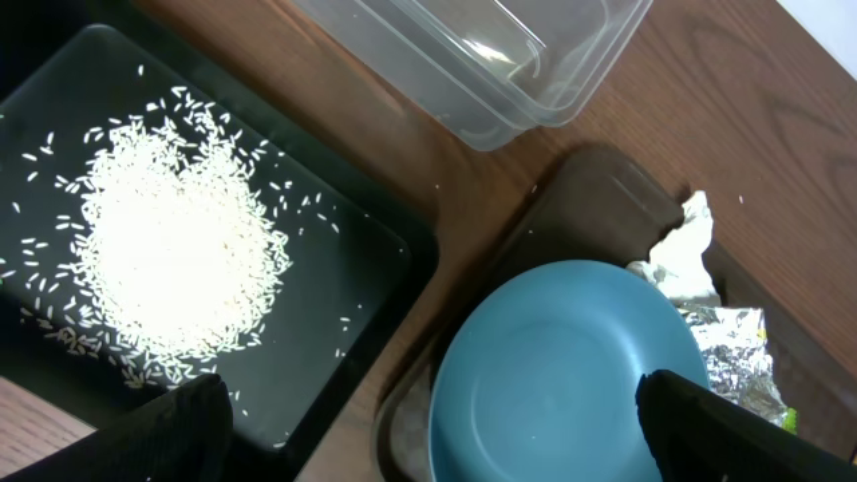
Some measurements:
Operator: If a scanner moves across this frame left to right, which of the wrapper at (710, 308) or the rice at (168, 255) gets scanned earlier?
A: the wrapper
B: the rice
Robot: B
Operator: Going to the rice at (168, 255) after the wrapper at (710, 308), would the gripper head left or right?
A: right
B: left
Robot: B
